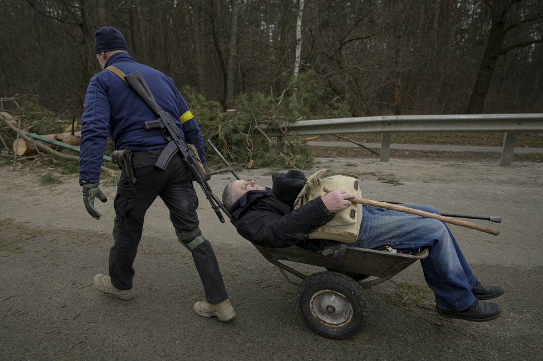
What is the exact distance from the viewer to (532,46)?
1670cm

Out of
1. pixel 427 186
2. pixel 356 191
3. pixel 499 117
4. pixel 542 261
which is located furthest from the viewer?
pixel 499 117

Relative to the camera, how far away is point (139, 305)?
2844 mm

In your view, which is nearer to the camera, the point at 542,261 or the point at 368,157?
the point at 542,261

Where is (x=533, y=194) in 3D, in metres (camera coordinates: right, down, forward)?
(3.63, 0.20, 4.97)

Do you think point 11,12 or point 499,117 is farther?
point 11,12

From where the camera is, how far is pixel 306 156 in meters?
7.11

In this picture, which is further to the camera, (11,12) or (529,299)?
(11,12)

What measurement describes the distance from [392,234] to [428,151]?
7.86 metres

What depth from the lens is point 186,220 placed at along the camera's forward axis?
8.71ft

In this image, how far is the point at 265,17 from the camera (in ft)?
61.1

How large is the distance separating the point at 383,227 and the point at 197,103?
6133 mm

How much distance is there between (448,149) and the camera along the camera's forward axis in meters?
9.38

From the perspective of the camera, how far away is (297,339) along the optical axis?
95.8 inches

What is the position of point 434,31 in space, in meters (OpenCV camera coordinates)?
(7.43, -6.77, 16.34)

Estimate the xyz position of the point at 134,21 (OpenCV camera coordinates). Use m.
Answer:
(-7.15, -8.31, 18.72)

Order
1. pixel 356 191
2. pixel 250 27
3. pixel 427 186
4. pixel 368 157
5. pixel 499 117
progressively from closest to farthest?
pixel 356 191 → pixel 427 186 → pixel 499 117 → pixel 368 157 → pixel 250 27

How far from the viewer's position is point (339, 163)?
7.32 metres

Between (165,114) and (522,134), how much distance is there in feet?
41.6

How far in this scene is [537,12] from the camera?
481 inches

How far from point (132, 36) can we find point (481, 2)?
1605 centimetres

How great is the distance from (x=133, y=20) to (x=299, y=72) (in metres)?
10.9

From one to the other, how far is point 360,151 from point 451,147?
8.25ft
